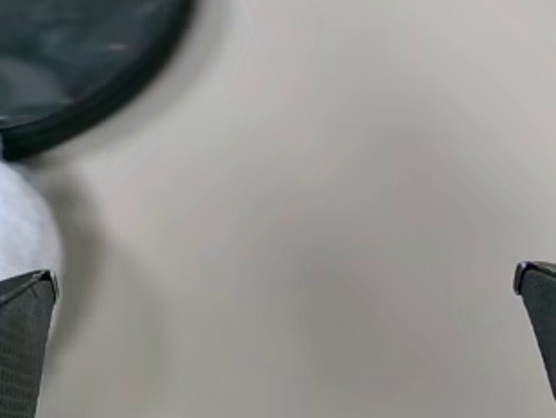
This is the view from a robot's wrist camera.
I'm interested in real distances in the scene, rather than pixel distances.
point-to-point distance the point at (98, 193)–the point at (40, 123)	0.038m.
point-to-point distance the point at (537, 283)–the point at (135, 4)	0.258m.
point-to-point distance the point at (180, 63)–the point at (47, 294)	0.237m.
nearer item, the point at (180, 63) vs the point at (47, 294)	The point at (47, 294).
